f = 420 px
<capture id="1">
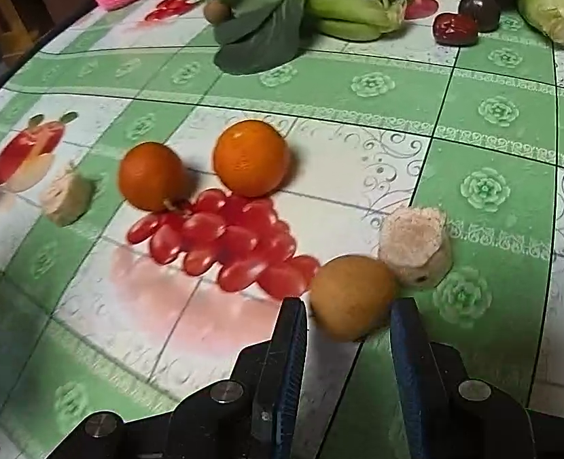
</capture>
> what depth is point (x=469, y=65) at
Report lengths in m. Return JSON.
{"answer_m": 0.202}
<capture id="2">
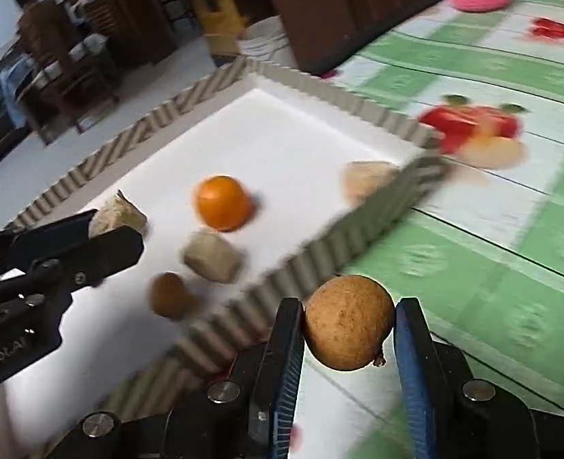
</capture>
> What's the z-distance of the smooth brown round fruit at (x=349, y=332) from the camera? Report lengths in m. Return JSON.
{"answer_m": 0.108}
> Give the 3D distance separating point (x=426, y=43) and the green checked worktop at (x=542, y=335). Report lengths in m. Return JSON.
{"answer_m": 0.321}
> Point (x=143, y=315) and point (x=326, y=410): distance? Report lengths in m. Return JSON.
{"answer_m": 0.126}
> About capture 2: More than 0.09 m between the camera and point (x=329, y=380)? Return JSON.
{"answer": true}
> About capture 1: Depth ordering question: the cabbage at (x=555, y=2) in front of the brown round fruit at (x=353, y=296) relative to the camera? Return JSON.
{"answer": false}
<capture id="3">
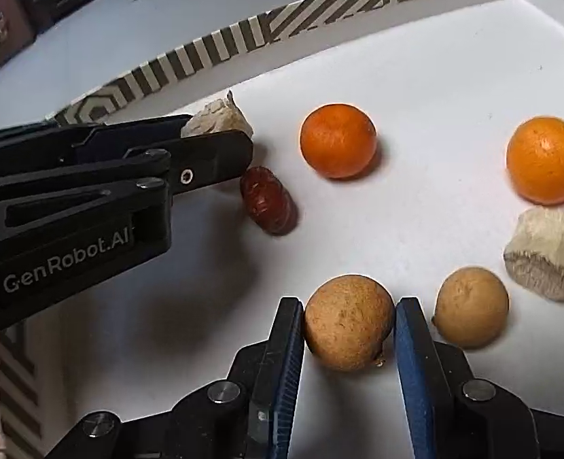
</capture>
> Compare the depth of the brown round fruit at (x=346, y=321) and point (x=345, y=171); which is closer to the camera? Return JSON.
{"answer": "brown round fruit at (x=346, y=321)"}
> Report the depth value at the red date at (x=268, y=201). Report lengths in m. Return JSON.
{"answer_m": 0.155}
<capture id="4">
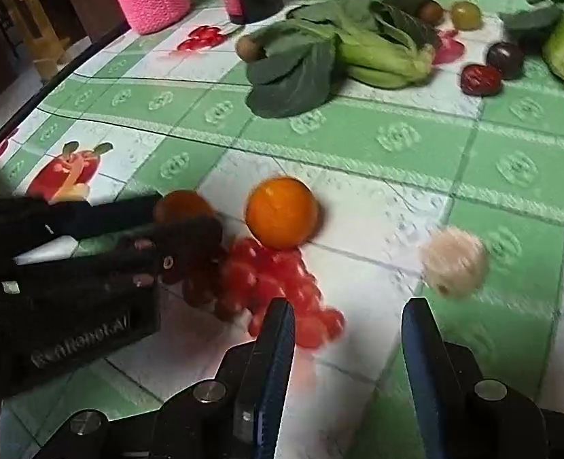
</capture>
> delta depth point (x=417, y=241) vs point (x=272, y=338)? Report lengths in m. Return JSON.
{"answer_m": 0.076}
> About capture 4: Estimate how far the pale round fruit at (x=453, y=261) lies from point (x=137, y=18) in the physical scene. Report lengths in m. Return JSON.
{"answer_m": 0.435}
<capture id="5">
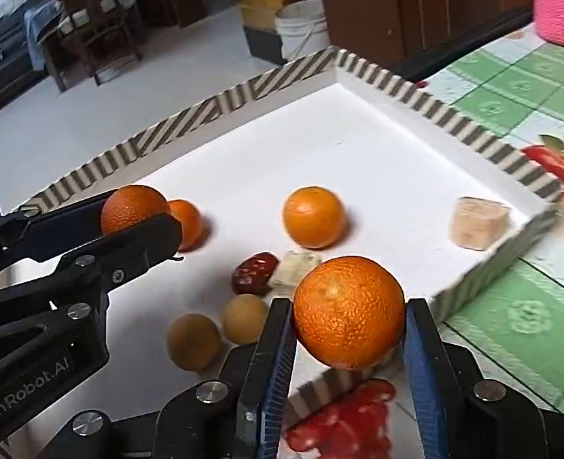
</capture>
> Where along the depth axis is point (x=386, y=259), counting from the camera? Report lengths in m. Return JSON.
{"answer_m": 0.222}
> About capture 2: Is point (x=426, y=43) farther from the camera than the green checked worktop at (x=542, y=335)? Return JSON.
{"answer": true}
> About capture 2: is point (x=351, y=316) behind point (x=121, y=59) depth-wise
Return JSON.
{"answer": false}
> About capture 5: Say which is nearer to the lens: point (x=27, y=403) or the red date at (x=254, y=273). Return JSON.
{"answer": "point (x=27, y=403)"}
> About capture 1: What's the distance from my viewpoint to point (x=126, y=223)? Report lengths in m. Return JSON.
{"answer_m": 0.195}
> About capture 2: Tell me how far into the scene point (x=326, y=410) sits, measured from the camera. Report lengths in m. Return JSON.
{"answer_m": 0.173}
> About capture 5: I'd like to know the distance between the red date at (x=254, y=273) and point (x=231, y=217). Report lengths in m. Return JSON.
{"answer_m": 0.063}
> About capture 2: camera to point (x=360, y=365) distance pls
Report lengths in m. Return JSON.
{"answer_m": 0.110}
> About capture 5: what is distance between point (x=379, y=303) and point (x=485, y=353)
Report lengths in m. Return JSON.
{"answer_m": 0.105}
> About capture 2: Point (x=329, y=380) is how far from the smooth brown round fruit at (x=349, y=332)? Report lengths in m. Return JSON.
{"answer_m": 0.085}
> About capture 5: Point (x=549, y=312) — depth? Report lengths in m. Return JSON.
{"answer_m": 0.178}
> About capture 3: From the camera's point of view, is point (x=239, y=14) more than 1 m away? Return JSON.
{"answer": true}
